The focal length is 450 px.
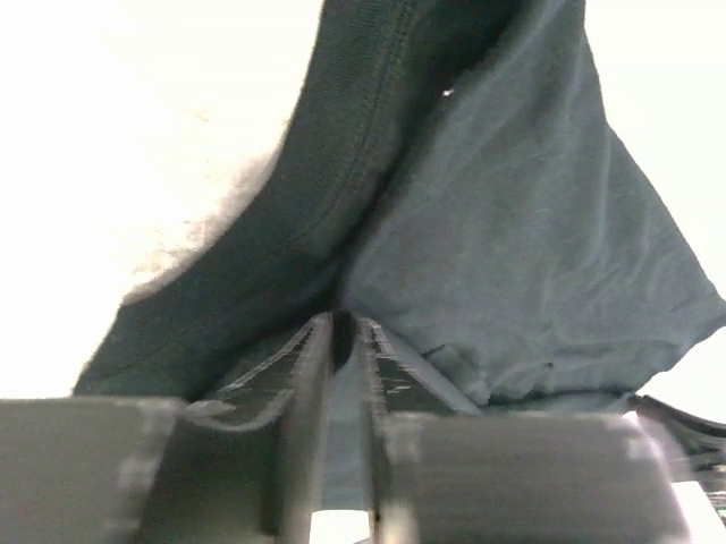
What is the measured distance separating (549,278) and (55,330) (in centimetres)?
23.4

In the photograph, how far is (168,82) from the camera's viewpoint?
0.356 ft

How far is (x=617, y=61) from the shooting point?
7.39 inches

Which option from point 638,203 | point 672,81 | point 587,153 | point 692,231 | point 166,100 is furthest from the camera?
point 692,231

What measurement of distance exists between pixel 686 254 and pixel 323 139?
1.162ft

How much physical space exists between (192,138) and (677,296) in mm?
458

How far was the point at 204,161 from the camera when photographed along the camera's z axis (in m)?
0.125

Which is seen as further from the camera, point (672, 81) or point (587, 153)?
point (672, 81)

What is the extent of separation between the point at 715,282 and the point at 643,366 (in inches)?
4.76

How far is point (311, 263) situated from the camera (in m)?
0.157

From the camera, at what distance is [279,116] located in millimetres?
127

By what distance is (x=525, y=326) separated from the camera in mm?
276

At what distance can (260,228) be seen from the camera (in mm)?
141

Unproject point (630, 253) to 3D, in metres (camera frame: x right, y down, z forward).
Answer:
(0.179, -0.014, 0.292)

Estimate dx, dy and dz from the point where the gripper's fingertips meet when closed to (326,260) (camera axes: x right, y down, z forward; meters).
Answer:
(-0.007, -0.023, 0.010)

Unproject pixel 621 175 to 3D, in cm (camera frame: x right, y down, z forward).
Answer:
(13.5, -5.2, 22.8)

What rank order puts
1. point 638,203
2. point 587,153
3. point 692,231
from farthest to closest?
point 692,231 > point 638,203 > point 587,153

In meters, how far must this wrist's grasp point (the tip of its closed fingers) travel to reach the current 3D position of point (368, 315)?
0.038

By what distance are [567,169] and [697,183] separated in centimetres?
18.9

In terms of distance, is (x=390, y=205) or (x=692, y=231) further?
(x=692, y=231)

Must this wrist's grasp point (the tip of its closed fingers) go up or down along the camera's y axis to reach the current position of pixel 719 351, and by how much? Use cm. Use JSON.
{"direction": "down", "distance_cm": 10.1}

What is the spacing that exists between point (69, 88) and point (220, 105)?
0.034 metres

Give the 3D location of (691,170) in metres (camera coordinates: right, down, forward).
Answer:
(0.217, -0.069, 0.288)

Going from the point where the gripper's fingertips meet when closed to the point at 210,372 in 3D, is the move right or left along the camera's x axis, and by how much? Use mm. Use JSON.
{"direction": "left", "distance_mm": 50}

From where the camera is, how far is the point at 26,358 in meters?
0.134

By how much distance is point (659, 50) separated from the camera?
19.8 centimetres

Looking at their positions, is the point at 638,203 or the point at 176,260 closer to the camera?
the point at 176,260
